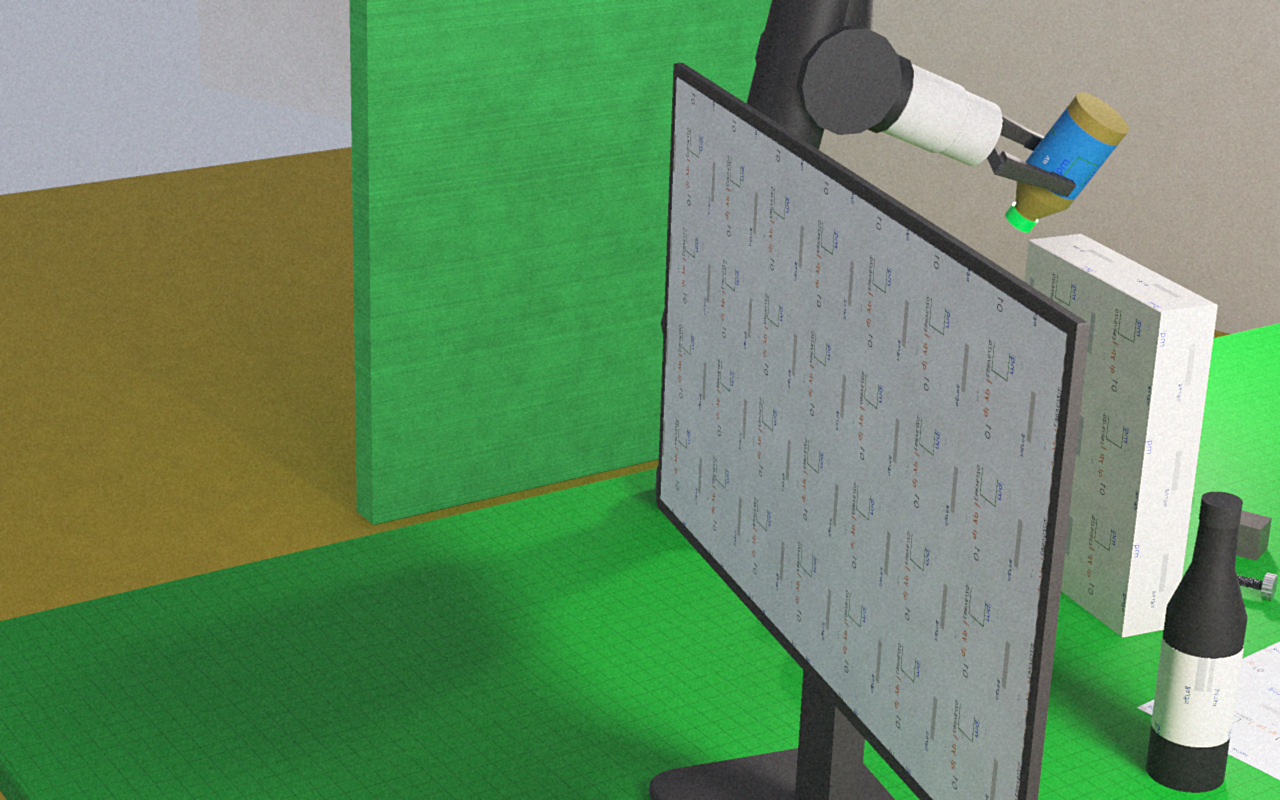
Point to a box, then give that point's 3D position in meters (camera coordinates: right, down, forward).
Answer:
(1129,427), at (0.411, 0.023, 1.969)

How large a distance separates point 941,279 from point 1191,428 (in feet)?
2.101

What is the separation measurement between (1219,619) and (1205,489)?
0.605m

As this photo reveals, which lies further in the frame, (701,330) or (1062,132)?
(1062,132)

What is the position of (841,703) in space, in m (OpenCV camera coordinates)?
(0.137, 0.207, 1.601)

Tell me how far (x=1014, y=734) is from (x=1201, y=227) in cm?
422.1

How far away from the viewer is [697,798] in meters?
1.736

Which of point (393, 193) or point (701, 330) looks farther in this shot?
point (393, 193)

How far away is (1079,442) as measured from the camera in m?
2.041

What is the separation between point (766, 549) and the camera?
1.697 meters

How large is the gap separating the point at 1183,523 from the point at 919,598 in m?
0.603

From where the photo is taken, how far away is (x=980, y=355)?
136.2 centimetres

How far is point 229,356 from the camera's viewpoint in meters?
5.103

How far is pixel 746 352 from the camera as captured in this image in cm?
169.4

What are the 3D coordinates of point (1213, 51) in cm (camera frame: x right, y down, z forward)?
(128.7, -78.2, 526.9)

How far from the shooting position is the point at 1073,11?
5442mm

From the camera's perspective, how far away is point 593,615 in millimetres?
2026

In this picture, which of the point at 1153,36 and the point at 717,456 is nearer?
the point at 717,456
